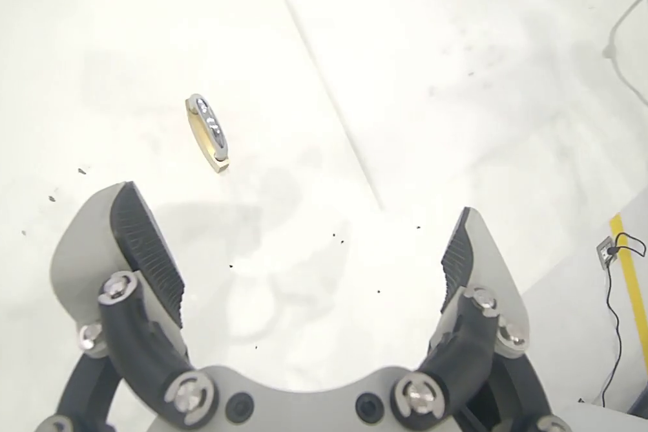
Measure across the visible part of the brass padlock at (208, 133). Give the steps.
True span: about 5.2 cm
Edge pixels: (191, 95), (225, 169)
Span in the image = sqrt((225 - 191)^2 + (169 - 95)^2) = 81 px
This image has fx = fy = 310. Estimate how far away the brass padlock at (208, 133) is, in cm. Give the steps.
Depth = focal length * true span / span in the image = 310 * 5.2 / 81 = 19.9 cm
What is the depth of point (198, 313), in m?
0.213
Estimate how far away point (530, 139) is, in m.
0.321
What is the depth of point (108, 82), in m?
0.195
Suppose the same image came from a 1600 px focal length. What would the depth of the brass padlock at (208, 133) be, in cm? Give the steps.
Depth = focal length * true span / span in the image = 1600 * 5.2 / 81 = 102.7 cm
